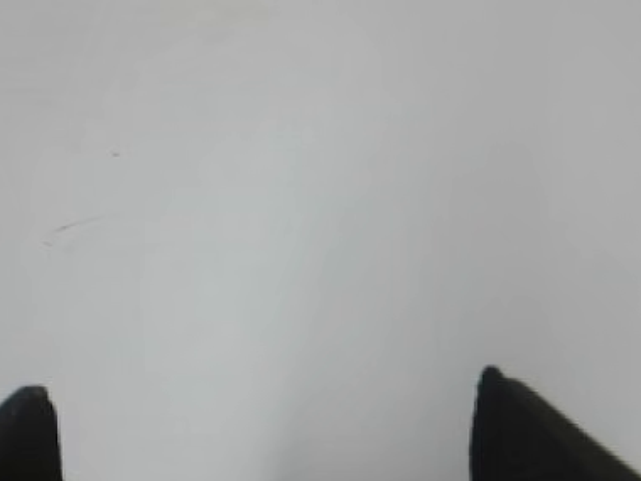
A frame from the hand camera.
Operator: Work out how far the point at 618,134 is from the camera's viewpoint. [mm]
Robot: 417
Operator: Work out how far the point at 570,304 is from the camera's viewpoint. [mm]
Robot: 369
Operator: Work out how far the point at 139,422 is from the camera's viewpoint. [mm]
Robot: 338
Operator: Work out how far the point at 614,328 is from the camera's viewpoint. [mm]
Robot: 364
